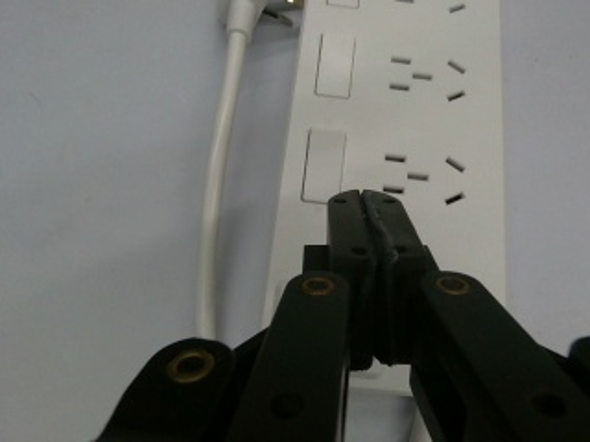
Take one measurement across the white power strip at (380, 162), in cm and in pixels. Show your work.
True size ≈ 8.5 cm
Edges: (284, 162), (502, 162)
Apparent size = 502 − 284 = 218 px
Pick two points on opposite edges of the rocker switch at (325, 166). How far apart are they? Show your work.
True size ≈ 1.4 cm
Edges: (304, 164), (341, 168)
Apparent size = √((341 − 304)² + (168 − 164)²) = 37 px
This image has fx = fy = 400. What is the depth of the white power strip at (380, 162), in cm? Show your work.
Distance from the camera = focal length × true size / apparent size = 400 × 8.5 / 218 = 15.6 cm
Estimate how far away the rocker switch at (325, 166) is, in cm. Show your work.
Distance from the camera = focal length × true size / apparent size = 400 × 1.4 / 37 = 15.1 cm
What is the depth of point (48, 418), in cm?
14.2
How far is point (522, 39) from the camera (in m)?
0.20
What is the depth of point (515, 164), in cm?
18.3
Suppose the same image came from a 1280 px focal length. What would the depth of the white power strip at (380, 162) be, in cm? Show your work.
Distance from the camera = focal length × true size / apparent size = 1280 × 8.5 / 218 = 49.9 cm
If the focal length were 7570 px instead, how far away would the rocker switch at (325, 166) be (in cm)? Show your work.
Distance from the camera = focal length × true size / apparent size = 7570 × 1.4 / 37 = 286.4 cm
